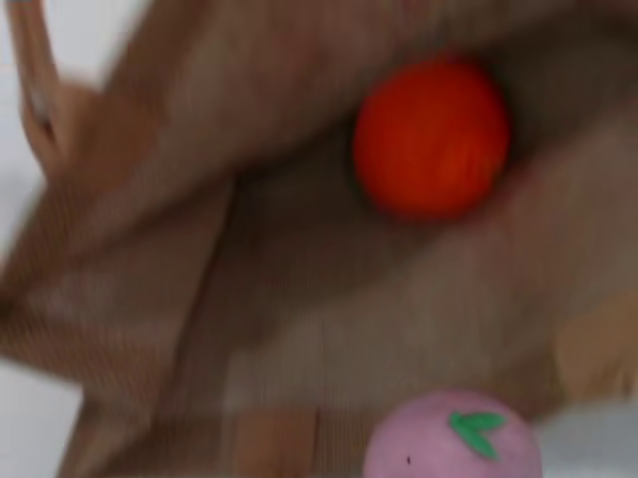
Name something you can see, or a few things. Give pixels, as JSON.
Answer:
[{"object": "peach", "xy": [454, 438]}]

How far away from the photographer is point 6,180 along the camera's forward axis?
42.7 centimetres

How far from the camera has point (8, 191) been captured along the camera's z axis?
42.1 cm

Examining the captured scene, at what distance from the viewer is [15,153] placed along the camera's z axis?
44.2cm

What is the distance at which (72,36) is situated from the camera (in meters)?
0.506

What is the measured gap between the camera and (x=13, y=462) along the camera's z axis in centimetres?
33.3

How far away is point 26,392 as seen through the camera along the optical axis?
34.7cm

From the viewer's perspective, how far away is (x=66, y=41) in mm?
505
